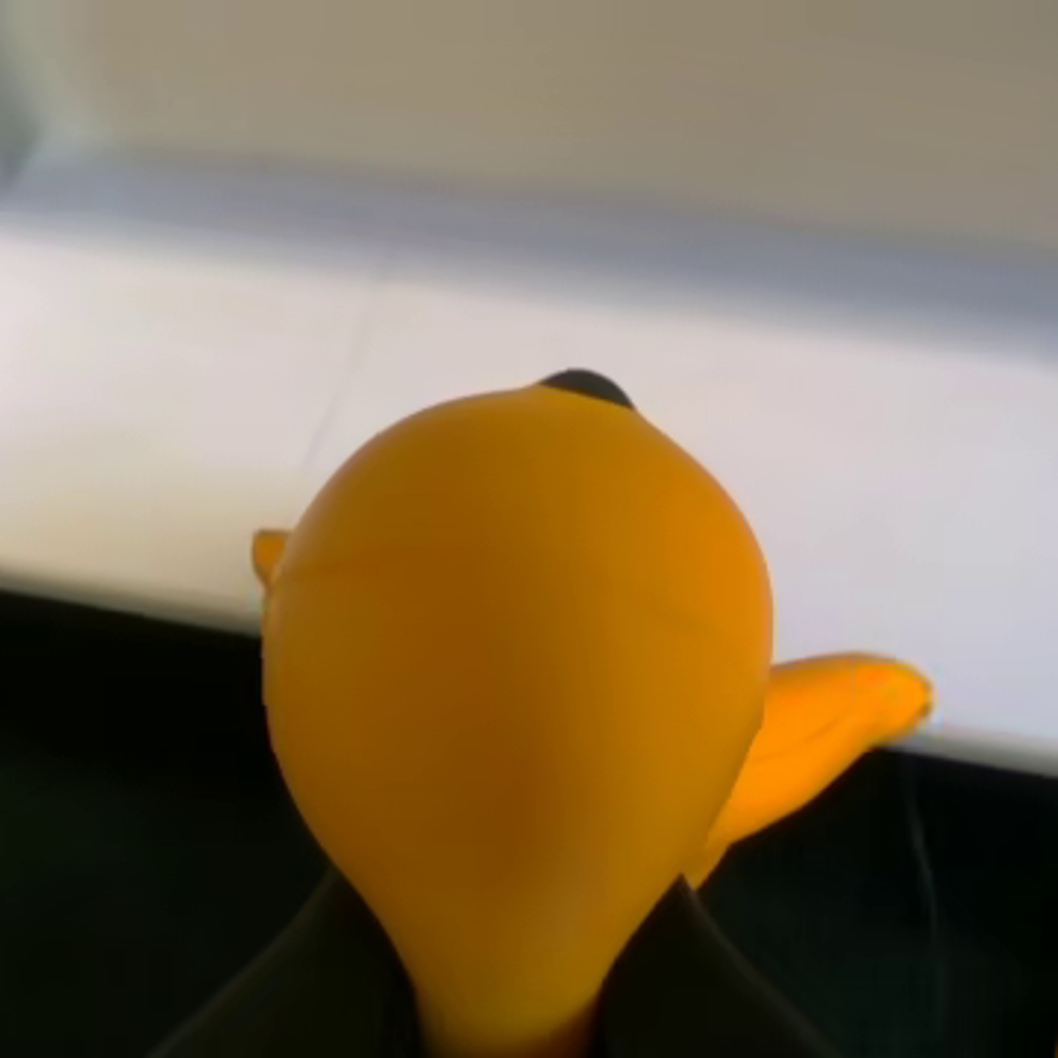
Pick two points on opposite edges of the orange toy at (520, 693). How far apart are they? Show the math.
Physical size ≈ 4.5 cm
Opposite edges: (342, 869), (724, 495)
Size in pixels = √((724 - 342)² + (869 - 495)²) = 535 px
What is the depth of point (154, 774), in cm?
33.2
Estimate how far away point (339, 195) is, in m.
0.367
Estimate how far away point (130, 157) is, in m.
0.387
